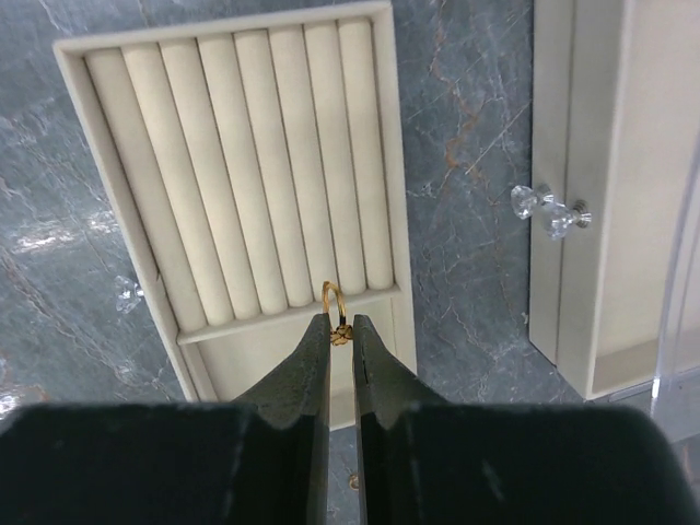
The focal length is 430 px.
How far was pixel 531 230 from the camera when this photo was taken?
27.2 cm

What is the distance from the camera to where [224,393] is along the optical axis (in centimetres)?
27.0

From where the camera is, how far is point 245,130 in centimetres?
19.8

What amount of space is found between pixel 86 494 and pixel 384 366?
72 millimetres

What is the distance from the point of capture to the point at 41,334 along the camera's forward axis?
23.1 cm

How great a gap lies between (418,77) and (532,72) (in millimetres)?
65

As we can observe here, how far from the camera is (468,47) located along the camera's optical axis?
8.56 inches

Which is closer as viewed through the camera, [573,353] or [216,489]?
[216,489]

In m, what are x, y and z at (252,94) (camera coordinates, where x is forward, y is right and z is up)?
(0.192, -0.043, 0.076)

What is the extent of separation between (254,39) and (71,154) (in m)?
0.101

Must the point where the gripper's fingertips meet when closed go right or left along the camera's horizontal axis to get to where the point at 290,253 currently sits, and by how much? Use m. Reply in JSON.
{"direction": "left", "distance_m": 0.029}

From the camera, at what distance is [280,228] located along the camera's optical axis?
0.724ft

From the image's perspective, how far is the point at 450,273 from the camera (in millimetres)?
273

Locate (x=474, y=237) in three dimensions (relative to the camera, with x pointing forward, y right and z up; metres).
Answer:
(0.266, 0.078, 0.016)

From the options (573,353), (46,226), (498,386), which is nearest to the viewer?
(46,226)

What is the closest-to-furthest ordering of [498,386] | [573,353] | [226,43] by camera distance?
1. [226,43]
2. [573,353]
3. [498,386]

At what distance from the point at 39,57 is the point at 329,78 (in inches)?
4.87

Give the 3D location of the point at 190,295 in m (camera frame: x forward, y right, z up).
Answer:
(0.223, -0.082, -0.017)

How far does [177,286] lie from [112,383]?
8.6cm

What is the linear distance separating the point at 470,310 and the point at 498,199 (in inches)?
3.03

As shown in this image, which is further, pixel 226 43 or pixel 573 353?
pixel 573 353

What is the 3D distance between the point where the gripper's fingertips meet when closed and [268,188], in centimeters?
9.2

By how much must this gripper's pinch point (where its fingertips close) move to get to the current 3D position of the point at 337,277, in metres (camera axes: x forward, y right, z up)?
(0.092, -0.004, 0.013)

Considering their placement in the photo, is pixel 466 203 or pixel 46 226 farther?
pixel 466 203

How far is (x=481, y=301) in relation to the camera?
0.945 feet

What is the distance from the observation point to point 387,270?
24.3 cm

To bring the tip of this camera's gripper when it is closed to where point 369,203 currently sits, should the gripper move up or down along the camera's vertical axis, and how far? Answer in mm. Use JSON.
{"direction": "up", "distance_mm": 52}
